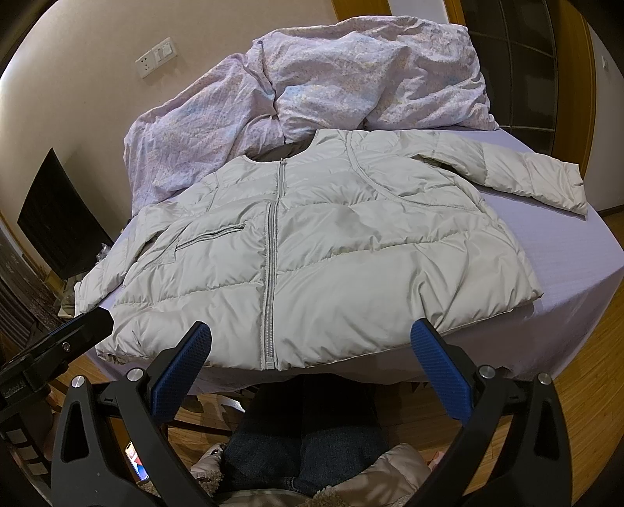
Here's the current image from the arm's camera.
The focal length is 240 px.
Input: How far is the spot at pixel <181, 155> beyond the spot at pixel <135, 335> as seen from the camera?
Output: roughly 38.3 cm
Input: I'm trying to figure out if the spot at pixel <361, 167> or the spot at pixel <259, 342> is closer to the camera. Which?
Output: the spot at pixel <259, 342>
Input: I need to know which is nearer the camera, the spot at pixel <243, 112> or the spot at pixel <486, 256>.
Output: the spot at pixel <486, 256>
Input: How far back from the lens is the spot at pixel <376, 416>?
Output: roughly 33.9 cm
